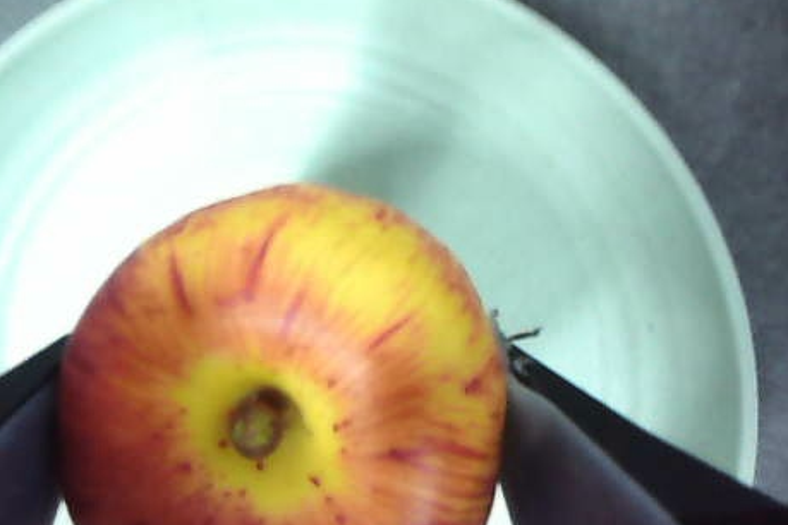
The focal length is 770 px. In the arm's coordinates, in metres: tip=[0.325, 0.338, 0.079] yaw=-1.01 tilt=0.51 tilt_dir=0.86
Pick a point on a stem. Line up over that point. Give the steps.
Stem: pixel (258, 426)
Where the gripper would land: (285, 356)
Error right in the picture ≈ 0.002 m
Error up in the picture ≈ -0.007 m
Picture right, in the arm's axes = (cos(yaw), sin(yaw)) = (cos(-1.01), sin(-1.01)) = (0.532, -0.847)
Picture up, in the arm's axes = (-sin(yaw), cos(yaw)) = (0.847, 0.532)
Move = error right × picture right + error up × picture up = 0.002 × (0.532, -0.847) + (-0.007) × (0.847, 0.532) = (-0.005, -0.005) m
Target = tip + move = (0.325, 0.338) + (-0.005, -0.005) = (0.320, 0.333) m
Length of the move = √((-0.005)² + (-0.005)²) = 0.007 m
Already lined up (within 0.02 m)? 0.007 < 0.02, so yes
